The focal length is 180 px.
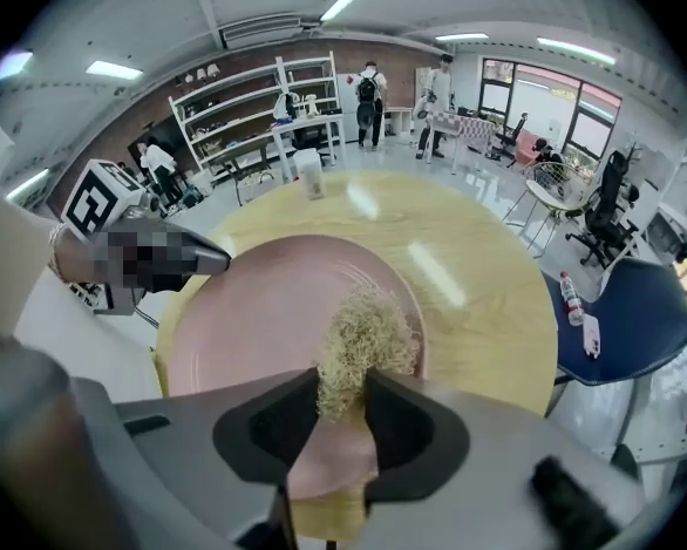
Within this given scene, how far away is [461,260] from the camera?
0.664 ft

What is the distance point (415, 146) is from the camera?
3.248m

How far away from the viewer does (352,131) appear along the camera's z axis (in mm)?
3399

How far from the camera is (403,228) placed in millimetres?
250

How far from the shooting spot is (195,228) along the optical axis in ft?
6.786

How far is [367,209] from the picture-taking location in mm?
290

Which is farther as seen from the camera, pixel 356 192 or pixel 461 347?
pixel 356 192

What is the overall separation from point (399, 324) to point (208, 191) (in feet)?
13.452

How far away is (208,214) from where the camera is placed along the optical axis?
7.372 feet

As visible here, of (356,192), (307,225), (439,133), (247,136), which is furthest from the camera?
(247,136)

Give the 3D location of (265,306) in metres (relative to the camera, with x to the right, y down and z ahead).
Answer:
(-0.091, 0.037, 0.194)

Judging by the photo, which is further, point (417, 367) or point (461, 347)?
point (461, 347)

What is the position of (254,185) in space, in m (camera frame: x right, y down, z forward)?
(-0.781, -0.797, 1.388)

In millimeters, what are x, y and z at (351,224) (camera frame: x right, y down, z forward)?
(12, -78, 268)

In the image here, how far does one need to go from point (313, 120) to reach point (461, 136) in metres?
1.842

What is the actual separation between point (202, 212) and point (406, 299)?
335.3 cm

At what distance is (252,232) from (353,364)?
11.40 inches

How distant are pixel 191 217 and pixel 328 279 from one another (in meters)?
3.408

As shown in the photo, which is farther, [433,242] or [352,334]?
[433,242]

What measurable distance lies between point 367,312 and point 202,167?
14.489 ft

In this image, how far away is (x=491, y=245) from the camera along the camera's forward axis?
21.2cm

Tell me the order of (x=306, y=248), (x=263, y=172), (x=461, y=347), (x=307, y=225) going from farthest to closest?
(x=263, y=172), (x=307, y=225), (x=306, y=248), (x=461, y=347)

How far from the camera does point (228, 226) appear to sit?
0.329 metres
